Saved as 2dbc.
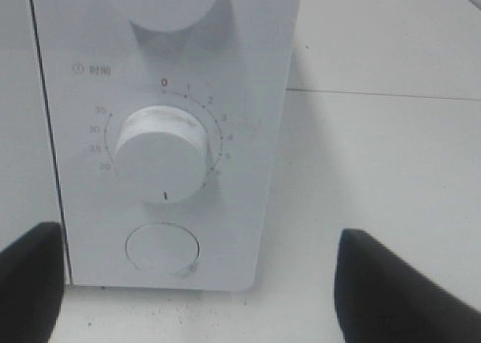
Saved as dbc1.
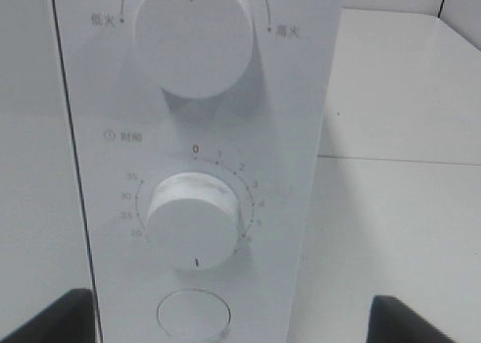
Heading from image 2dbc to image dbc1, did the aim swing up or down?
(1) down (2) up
2
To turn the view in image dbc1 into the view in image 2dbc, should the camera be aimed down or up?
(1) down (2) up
1
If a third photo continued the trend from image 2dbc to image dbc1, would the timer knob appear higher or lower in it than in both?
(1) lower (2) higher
1
